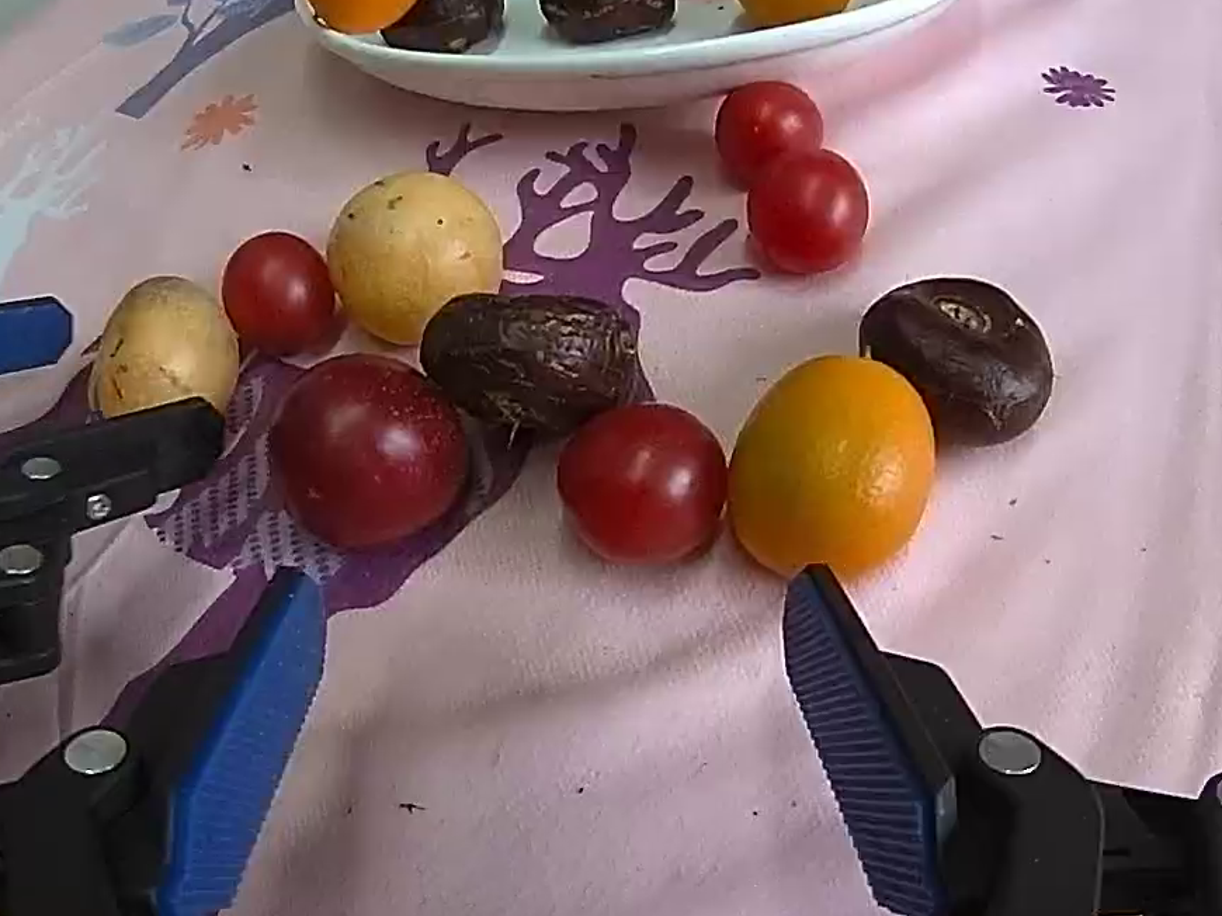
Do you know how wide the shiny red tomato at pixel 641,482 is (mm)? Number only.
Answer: 30
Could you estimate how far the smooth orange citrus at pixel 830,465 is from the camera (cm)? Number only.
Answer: 13.6
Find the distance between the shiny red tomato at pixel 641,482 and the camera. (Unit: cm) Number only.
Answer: 14.6
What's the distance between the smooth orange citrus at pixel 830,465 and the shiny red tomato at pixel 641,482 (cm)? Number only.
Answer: 3.2
